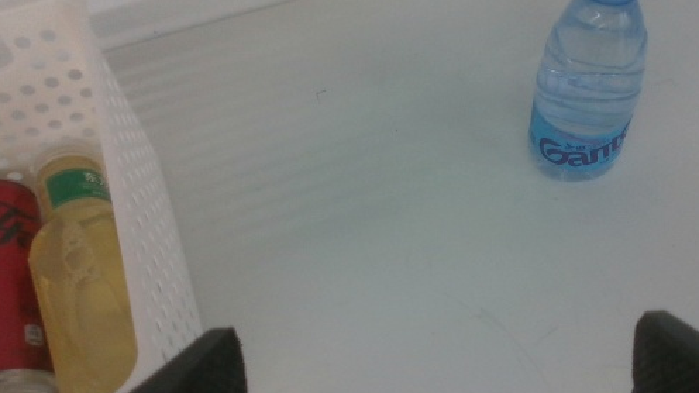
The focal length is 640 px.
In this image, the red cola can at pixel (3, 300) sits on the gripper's left.
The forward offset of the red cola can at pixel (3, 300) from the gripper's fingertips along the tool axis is 199 millimeters.
